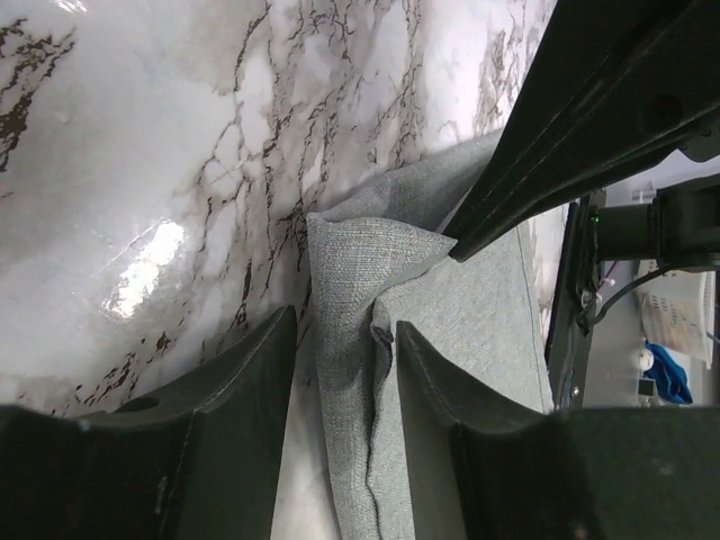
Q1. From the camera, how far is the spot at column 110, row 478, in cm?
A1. 4.6 cm

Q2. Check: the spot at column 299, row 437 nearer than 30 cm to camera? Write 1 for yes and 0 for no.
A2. 1

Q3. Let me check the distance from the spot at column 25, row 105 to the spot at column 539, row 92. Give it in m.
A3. 0.122 m

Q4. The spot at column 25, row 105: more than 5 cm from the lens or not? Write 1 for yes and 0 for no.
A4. 1

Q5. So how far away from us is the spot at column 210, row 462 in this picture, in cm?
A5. 6.7 cm

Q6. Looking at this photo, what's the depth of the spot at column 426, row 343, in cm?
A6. 11.8 cm

